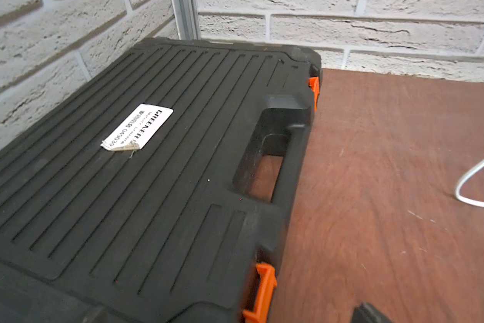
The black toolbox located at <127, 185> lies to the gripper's left.
